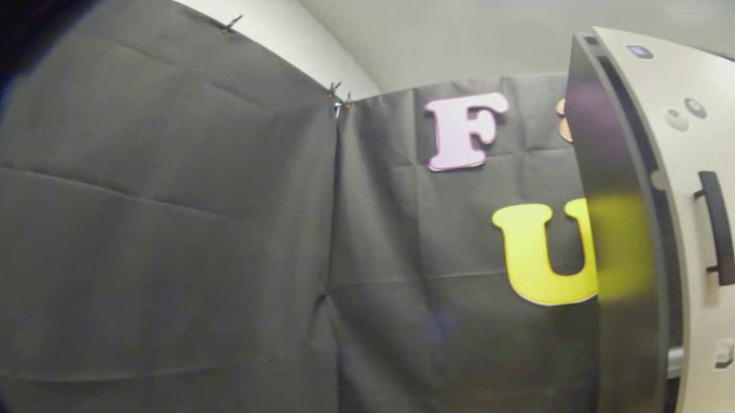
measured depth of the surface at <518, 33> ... 202 cm
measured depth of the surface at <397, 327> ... 88 cm
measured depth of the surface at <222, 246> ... 75 cm
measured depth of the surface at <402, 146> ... 114 cm
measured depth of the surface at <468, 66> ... 254 cm
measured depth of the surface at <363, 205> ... 108 cm
